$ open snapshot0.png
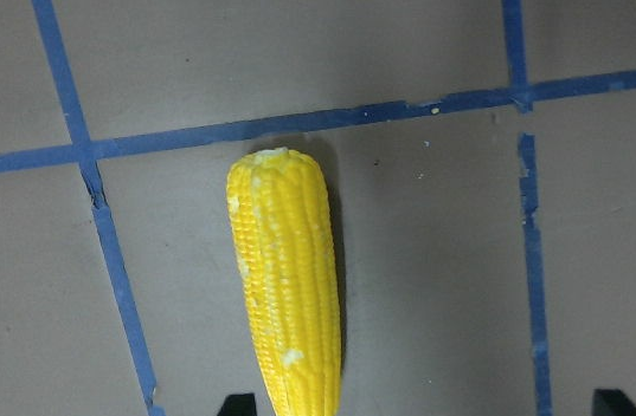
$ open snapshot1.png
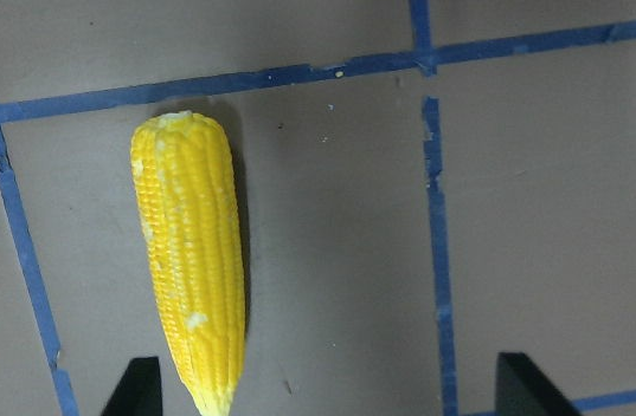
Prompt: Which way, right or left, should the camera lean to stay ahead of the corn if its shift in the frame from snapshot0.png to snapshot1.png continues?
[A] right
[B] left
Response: [B]

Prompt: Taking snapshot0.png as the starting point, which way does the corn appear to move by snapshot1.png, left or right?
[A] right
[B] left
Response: [B]

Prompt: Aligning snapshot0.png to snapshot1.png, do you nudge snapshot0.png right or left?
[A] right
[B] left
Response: [B]

